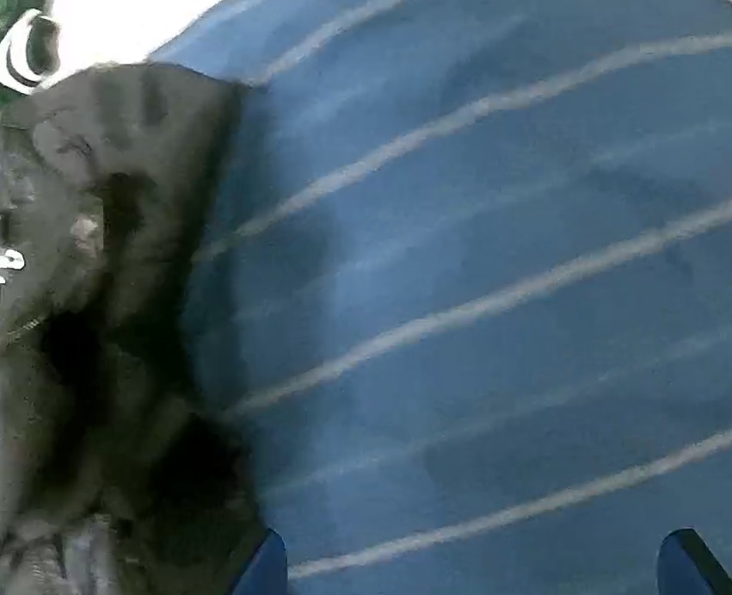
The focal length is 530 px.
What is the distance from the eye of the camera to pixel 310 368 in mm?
196

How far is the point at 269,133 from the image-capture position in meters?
0.225

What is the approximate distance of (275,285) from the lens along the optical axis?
0.209 m

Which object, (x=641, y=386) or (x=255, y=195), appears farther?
(x=255, y=195)

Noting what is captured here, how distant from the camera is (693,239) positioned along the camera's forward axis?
0.482 ft

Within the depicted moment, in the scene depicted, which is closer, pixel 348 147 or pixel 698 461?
pixel 698 461

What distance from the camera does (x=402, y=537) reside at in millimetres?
170

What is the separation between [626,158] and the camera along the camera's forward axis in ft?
0.524

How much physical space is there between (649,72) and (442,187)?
0.088 metres

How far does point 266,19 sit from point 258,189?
0.098 metres

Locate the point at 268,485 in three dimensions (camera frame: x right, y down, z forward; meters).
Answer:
(-0.040, 0.071, 0.195)

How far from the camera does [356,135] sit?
0.678 ft

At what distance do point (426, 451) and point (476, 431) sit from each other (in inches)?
0.75

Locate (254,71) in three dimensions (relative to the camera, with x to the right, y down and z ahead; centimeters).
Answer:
(-5.8, -11.0, 23.7)

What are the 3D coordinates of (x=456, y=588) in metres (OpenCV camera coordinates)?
(0.028, 0.099, 0.159)

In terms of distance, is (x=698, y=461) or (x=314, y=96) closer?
(x=698, y=461)

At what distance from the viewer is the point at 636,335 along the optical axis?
151 millimetres

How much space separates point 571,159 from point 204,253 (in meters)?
0.155

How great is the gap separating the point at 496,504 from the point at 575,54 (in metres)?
0.164

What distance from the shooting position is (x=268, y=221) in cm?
21.6

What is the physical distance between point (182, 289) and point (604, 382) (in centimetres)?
17.7
